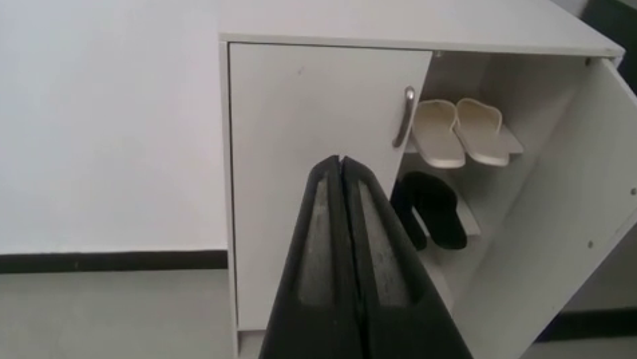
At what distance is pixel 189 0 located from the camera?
640mm

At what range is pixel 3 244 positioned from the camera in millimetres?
899

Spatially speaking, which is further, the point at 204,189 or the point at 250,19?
the point at 204,189

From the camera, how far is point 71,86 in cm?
70.0

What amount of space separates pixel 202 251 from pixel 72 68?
1.517 ft

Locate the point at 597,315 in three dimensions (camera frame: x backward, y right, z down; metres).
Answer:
(-0.931, 0.586, 0.286)

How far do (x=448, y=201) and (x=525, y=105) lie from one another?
0.724ft

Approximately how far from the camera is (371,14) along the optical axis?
0.501 meters

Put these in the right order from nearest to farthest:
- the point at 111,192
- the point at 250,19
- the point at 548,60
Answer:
the point at 250,19 → the point at 548,60 → the point at 111,192

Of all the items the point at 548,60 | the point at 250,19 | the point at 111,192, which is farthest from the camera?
the point at 111,192

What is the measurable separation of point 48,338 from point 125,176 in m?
0.375

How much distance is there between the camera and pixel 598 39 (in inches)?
20.78

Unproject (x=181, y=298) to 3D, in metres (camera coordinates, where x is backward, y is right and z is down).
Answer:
(-0.951, -0.303, 0.260)

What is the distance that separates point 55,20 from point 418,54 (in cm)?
53.0

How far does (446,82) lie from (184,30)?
0.451m

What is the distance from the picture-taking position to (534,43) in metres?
0.492

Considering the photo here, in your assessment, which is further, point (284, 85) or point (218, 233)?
point (218, 233)

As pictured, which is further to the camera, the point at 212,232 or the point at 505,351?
the point at 212,232

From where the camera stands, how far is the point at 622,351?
0.987 metres

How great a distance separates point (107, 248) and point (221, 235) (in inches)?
9.83

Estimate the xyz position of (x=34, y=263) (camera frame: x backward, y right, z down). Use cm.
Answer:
(-93.2, -62.2, 18.3)

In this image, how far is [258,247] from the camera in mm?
621

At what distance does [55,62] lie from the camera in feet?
2.211
